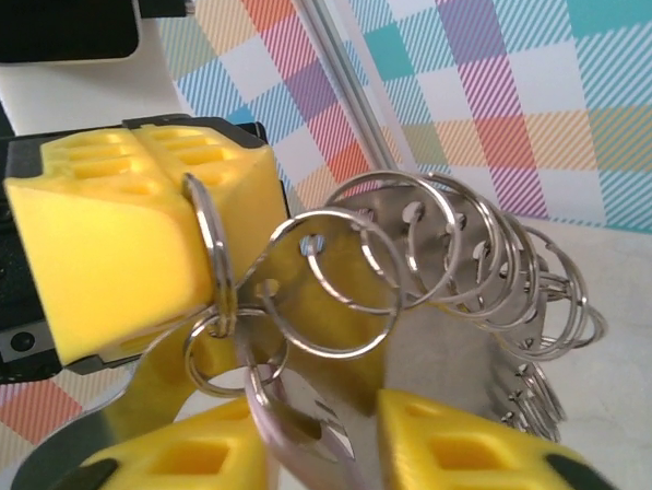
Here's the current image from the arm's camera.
Which is farther from the spot the photo was taken from, pixel (627, 372) or pixel (221, 475)?
pixel (627, 372)

camera to pixel (10, 303) distance pls
[mm] Just the number.
120

For my depth test, please say which of pixel (145, 136) and pixel (23, 408) is the farther object.
pixel (23, 408)

